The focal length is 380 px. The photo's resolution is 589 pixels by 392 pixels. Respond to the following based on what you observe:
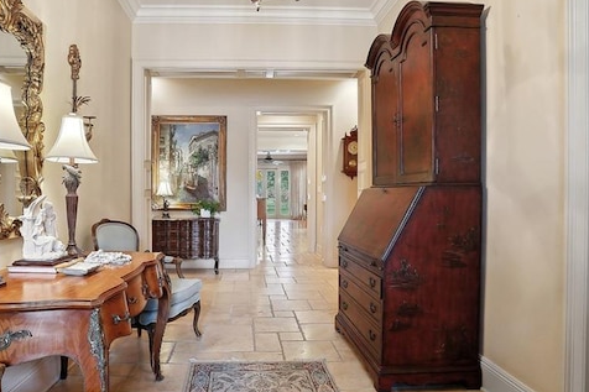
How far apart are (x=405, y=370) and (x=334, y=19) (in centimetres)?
340

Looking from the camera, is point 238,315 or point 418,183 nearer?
point 418,183

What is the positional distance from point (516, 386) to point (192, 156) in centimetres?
463

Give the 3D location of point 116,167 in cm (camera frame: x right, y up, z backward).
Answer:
(-166, 26, -343)

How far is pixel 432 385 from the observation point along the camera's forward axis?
2.37 m

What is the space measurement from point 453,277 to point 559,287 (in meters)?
0.57

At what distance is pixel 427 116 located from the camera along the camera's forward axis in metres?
2.37

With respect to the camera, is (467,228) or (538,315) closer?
(538,315)

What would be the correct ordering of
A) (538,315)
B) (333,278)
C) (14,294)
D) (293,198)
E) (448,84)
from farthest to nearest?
(293,198) > (333,278) > (448,84) > (538,315) > (14,294)

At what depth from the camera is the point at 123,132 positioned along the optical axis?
11.9 feet

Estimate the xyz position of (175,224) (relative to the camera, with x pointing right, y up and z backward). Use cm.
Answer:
(-166, -39, -517)

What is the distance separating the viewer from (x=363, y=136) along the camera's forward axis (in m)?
4.42

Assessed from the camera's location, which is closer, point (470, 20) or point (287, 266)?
point (470, 20)

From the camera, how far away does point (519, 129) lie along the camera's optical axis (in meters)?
2.08

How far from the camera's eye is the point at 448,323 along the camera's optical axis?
92.7 inches

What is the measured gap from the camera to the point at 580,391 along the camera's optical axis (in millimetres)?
1671

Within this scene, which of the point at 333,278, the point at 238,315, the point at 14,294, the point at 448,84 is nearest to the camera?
the point at 14,294

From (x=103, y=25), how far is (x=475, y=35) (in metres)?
2.78

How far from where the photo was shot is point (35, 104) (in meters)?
1.98

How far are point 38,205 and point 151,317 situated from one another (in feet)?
3.43

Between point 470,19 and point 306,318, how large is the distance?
8.60 ft

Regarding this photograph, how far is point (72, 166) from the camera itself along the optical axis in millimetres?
2154

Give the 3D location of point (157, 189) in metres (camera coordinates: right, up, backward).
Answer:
(-2.03, 0.09, -5.50)
